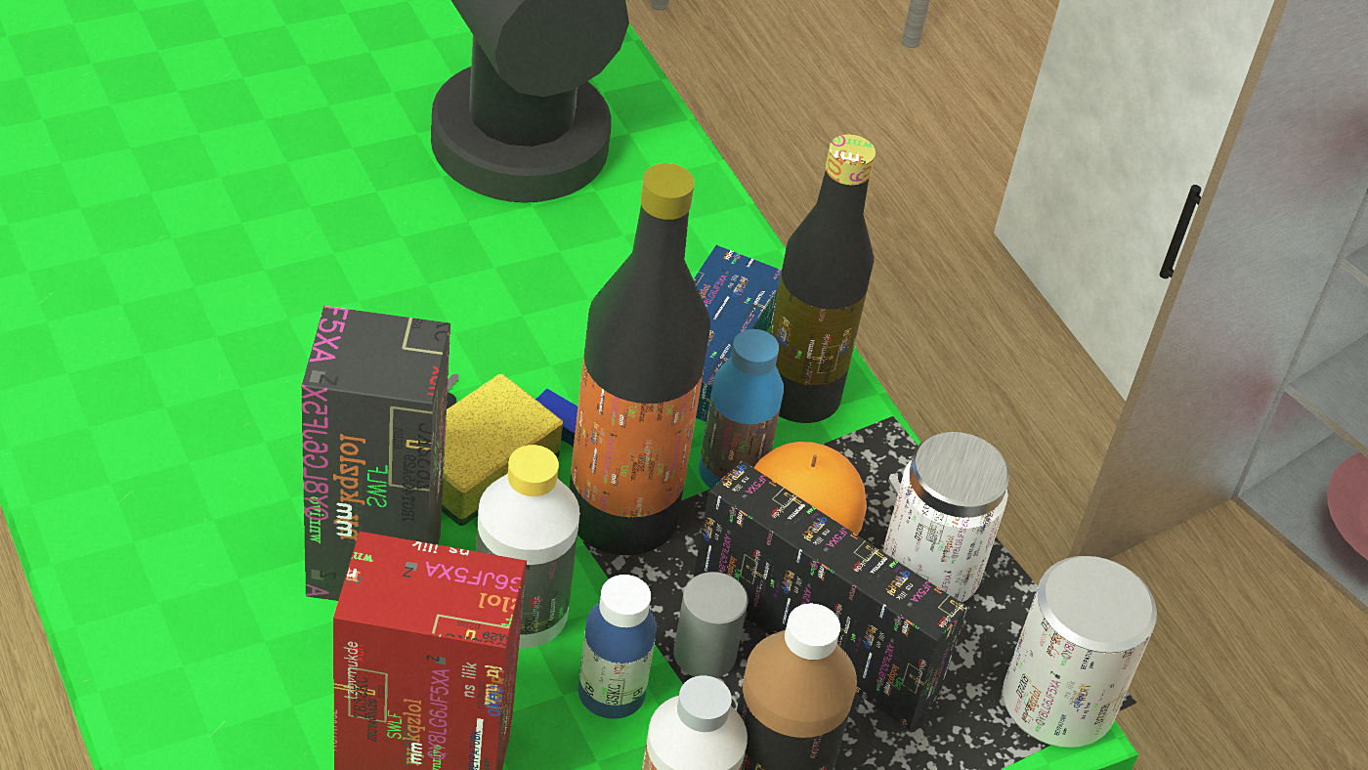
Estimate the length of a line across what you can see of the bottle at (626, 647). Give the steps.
True size ≈ 4.2 cm
Edge pixels: (583, 641), (652, 651)
Size in pixels = √((652 - 583)² + (651 - 641)²) = 70 px
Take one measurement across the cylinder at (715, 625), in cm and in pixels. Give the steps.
True size ≈ 3.9 cm
Edge pixels: (679, 619), (741, 630)
Size in pixels = √((741 - 679)² + (630 - 619)²) = 63 px
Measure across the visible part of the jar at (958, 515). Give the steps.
True size ≈ 6.7 cm
Edge pixels: (897, 495), (997, 528)
Size in pixels = √((997 - 897)² + (528 - 495)²) = 105 px
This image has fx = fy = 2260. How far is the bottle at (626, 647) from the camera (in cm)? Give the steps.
Distance = focal length × true size / size in pixels = 2260 × 4.2 / 70 = 135.6 cm
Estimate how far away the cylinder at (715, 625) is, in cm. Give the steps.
Distance = focal length × true size / size in pixels = 2260 × 3.9 / 63 = 139.9 cm
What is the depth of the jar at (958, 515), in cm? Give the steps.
Distance = focal length × true size / size in pixels = 2260 × 6.7 / 105 = 144.2 cm
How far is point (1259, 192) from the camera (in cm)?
230.7
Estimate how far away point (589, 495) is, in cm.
147.8
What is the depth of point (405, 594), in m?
1.253
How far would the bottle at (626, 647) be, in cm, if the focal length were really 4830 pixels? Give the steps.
Distance = focal length × true size / size in pixels = 4830 × 4.2 / 70 = 289.8 cm
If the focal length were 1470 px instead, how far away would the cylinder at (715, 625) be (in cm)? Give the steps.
Distance = focal length × true size / size in pixels = 1470 × 3.9 / 63 = 91.0 cm
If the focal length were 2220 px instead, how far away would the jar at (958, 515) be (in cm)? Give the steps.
Distance = focal length × true size / size in pixels = 2220 × 6.7 / 105 = 141.7 cm
